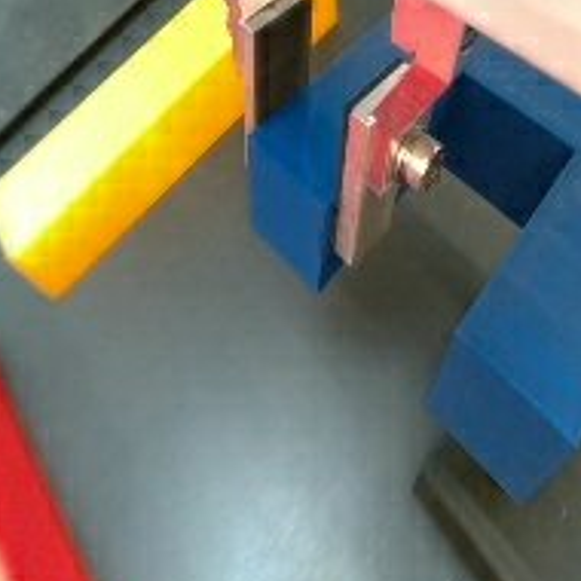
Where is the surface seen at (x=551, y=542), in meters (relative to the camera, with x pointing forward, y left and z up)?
(0.177, -0.096, -0.070)

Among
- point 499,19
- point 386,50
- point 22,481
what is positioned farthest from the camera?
point 22,481

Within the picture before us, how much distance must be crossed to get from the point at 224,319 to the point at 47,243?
0.09 m

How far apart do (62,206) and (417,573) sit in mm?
197

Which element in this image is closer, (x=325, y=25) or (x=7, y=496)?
(x=7, y=496)

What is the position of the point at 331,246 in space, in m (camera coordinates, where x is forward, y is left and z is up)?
(0.149, -0.013, 0.010)

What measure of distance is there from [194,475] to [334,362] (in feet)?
0.24

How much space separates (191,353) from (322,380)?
64 millimetres

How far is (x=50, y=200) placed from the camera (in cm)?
22.7

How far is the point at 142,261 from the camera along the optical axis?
0.25m

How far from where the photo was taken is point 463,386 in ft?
0.42

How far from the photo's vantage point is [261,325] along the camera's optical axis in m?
0.23

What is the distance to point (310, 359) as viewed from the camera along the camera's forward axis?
22.1 cm

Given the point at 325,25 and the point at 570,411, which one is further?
the point at 325,25

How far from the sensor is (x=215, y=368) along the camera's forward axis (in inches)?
8.92

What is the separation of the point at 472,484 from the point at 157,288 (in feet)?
0.53

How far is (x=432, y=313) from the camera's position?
21.8cm

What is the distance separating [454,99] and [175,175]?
0.15 m

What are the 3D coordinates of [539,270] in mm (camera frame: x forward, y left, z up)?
(129, -67, 4)

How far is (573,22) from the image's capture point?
0.198 feet

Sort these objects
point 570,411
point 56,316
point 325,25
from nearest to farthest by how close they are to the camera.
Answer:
point 570,411, point 56,316, point 325,25

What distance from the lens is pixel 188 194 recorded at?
260 mm

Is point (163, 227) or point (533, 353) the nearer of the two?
point (533, 353)
